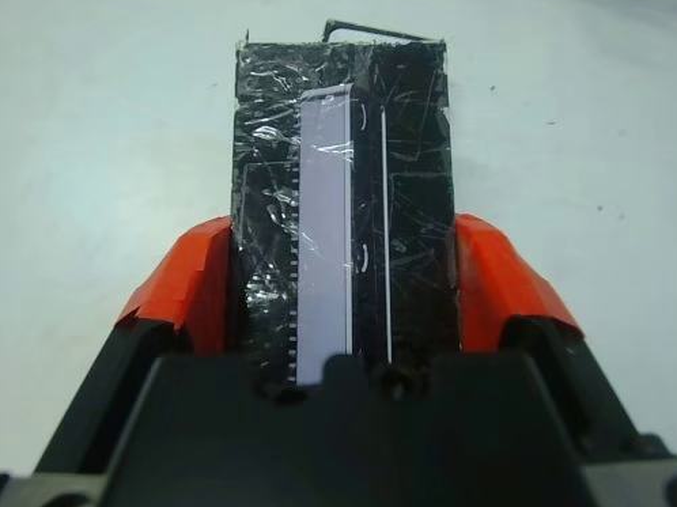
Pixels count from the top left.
[request] i need the depth for pixel <278, 369>
[reply] Pixel <278, 369> sits about 103 millimetres away.
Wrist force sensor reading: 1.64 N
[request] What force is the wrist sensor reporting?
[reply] It reports 1.64 N.
[request] camera to the spot at <343, 167> distance pls
[reply] That's 117 millimetres.
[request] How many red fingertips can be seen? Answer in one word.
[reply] Two
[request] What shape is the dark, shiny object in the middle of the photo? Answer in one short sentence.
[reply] It is rectangular.
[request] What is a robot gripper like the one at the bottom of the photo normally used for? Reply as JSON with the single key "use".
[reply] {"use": "grasping and holding objects"}
